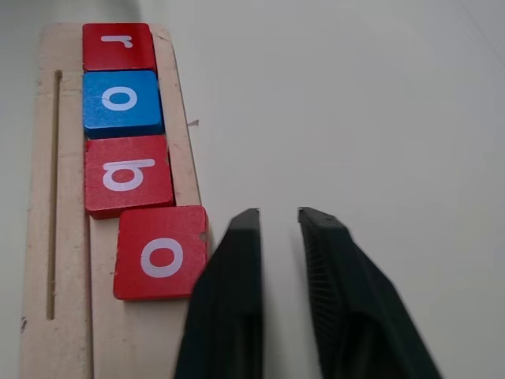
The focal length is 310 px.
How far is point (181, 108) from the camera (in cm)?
15.3
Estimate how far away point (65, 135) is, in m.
0.131
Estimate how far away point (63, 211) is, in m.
0.118
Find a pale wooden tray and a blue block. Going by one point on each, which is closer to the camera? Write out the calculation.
Pale wooden tray: pixel (80, 333), depth ≈ 10.3 cm
Blue block: pixel (120, 99), depth ≈ 13.7 cm
Depths: 10.3 < 13.7
Closer to the camera: pale wooden tray
